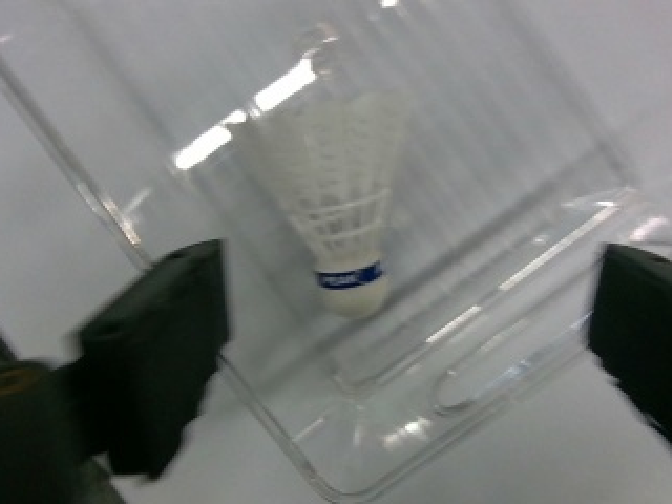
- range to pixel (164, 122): 188 mm
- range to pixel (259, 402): 190 mm
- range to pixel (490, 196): 181 mm
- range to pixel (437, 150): 181 mm
